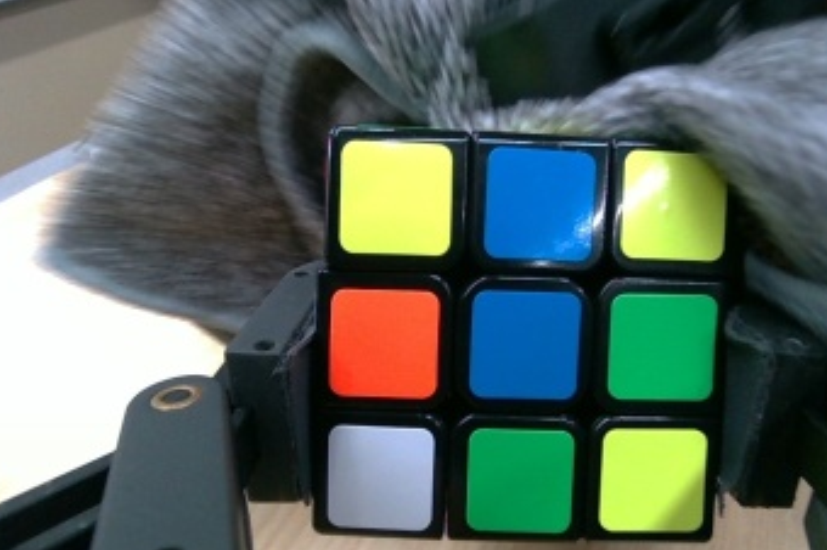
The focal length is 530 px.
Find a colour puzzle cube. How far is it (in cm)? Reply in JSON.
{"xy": [526, 281], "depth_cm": 8.0}
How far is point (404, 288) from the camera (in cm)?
8.0
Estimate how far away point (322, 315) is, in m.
0.08
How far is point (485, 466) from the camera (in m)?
0.08
